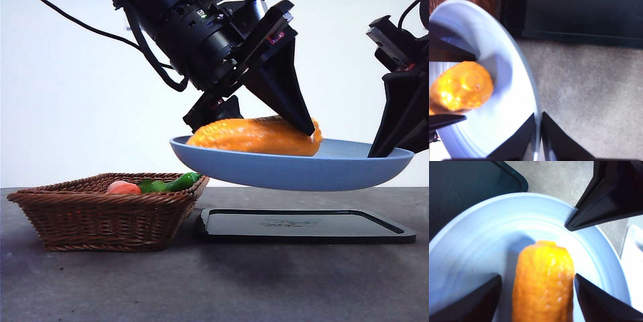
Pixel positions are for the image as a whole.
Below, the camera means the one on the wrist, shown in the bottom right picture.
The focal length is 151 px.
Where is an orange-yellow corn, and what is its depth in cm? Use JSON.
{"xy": [542, 285], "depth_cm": 10.0}
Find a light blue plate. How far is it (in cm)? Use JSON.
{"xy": [473, 245], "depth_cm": 11.8}
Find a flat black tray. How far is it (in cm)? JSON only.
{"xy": [463, 188], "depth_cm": 24.2}
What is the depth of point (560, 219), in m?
0.149
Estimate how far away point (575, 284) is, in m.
0.117
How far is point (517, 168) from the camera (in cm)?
29.8
